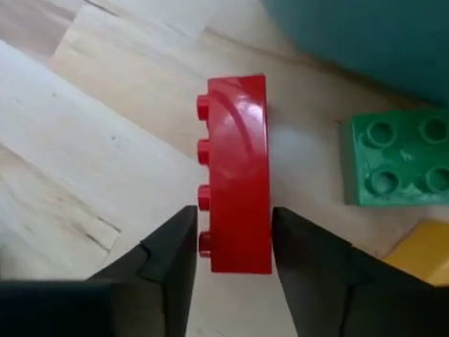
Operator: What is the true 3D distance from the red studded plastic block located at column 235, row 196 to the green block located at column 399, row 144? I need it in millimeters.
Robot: Best guess: 56 millimeters.
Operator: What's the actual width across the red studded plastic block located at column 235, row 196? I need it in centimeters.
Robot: 1.8 centimeters
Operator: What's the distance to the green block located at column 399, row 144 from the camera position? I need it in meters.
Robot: Somewhere near 0.101 meters.
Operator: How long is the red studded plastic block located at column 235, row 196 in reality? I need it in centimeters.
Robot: Roughly 6.3 centimeters.
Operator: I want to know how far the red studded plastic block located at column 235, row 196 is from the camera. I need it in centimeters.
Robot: 9.9 centimeters, roughly.
